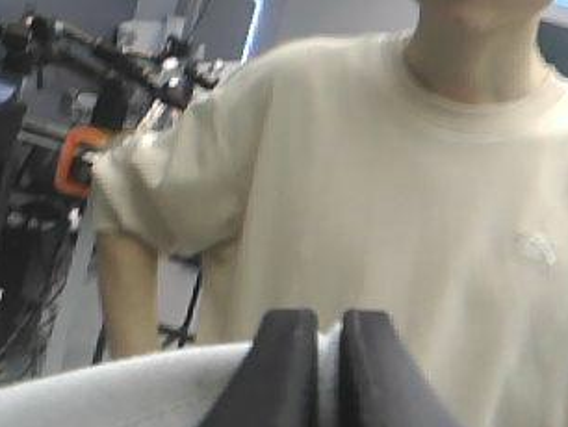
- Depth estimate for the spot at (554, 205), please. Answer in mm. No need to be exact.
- Looks like 772 mm.
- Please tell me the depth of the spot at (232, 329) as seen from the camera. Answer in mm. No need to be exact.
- Around 888 mm.
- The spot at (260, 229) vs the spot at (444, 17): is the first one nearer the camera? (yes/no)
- No.
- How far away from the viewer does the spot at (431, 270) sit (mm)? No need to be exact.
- It's 789 mm away.
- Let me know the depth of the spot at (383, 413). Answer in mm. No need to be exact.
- Looks like 92 mm.
